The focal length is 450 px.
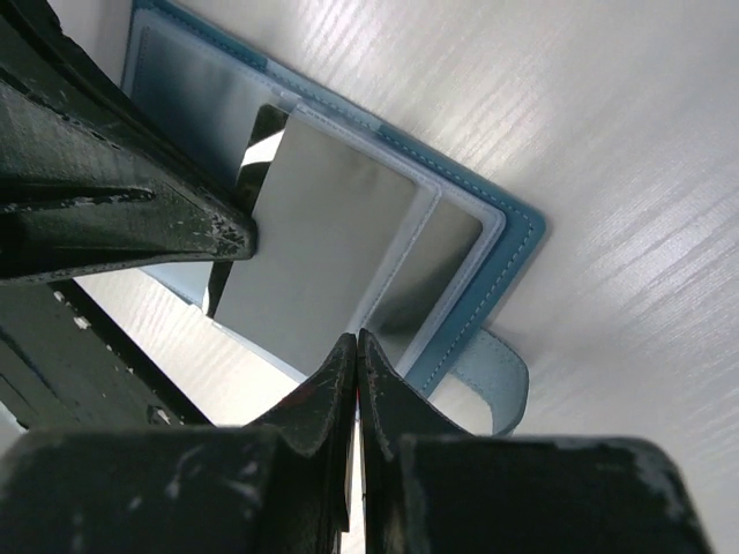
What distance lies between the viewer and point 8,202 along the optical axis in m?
0.124

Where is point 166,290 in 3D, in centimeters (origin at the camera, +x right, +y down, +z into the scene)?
(-9.0, 0.4, 20.0)

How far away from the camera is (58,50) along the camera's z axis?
12.2cm

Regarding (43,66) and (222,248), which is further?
(222,248)

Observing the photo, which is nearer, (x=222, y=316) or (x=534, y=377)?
(x=534, y=377)

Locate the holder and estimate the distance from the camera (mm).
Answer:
(508, 242), 132 mm

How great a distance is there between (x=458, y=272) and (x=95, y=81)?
0.394 ft

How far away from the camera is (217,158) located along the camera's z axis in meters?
0.156

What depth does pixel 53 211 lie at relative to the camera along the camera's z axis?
0.133 m

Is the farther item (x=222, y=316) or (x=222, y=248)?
(x=222, y=316)

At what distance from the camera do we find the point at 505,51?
118mm

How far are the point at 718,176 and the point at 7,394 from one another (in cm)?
36.1

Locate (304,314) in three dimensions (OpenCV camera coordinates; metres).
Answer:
(-0.023, 0.012, 0.162)

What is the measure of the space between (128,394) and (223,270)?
11.5 cm

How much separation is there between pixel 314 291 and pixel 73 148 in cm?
8.2

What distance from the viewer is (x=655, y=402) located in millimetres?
132

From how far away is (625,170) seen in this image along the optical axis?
116mm

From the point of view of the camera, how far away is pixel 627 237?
0.121 meters
